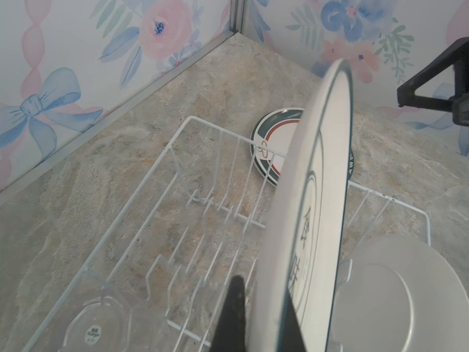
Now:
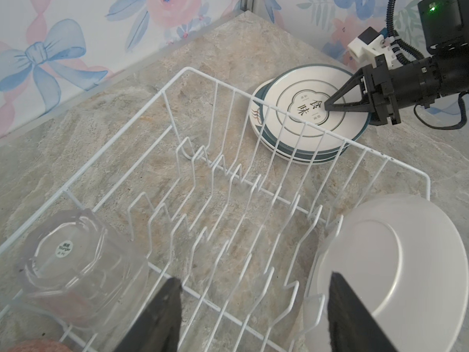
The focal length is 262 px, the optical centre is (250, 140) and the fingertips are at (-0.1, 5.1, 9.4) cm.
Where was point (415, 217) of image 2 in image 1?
[420, 263]
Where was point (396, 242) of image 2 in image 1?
[404, 289]
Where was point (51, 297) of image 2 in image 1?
out of view
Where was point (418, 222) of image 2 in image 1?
[423, 269]
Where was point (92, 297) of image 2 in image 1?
out of view
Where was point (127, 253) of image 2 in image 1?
[151, 321]
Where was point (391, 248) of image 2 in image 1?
[401, 295]
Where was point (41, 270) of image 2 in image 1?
out of view
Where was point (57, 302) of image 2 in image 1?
out of view
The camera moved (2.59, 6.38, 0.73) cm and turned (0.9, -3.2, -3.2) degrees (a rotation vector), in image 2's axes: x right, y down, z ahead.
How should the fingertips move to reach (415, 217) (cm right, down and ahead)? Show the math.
Same point in image 1: (420, 263)
Lens distortion: small
With the camera's turn undone = (420, 263) rotated by (-0.9, 3.2, 3.2) degrees = (435, 283)
Shift in y = 283 − 217 = 66 px
Pixels from centre = 283 − 140 = 143 px
Depth = (focal length × move down − pixels from centre × move ahead) / shift = (262 × 6.38 − 143 × 0.73) / 66 = (1671.56 − 104.39) / 66 = 1567.17 / 66 = 23.7 cm
Right of the camera ≈ 15.0 cm
Down from the camera ≈ 6.5 cm
Offset = (right, down, depth) − fingertips = (15.0, 6.5, 23.7) − (-0.1, 5.1, 9.4) = (15.1, 1.4, 14.3) cm
Would the fingertips close on that exact spot? no
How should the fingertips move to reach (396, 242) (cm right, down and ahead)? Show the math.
Same point in image 1: (404, 289)
Lens distortion: small
With the camera's turn undone = (404, 289) rotated by (-0.9, 3.2, 3.2) degrees = (417, 309)
Shift in y = 309 − 242 = 67 px
Pixels from centre = 309 − 140 = 169 px
Depth = (focal length × move down − pixels from centre × move ahead) / shift = (262 × 6.38 − 169 × 0.73) / 67 = (1671.56 − 123.37) / 67 = 1548.19 / 67 = 23.1 cm
Right of the camera ≈ 12.9 cm
Down from the camera ≈ 8.5 cm
Offset = (right, down, depth) − fingertips = (12.9, 8.5, 23.1) − (-0.1, 5.1, 9.4) = (13.0, 3.4, 13.7) cm
Would the fingertips close on that exact spot? no
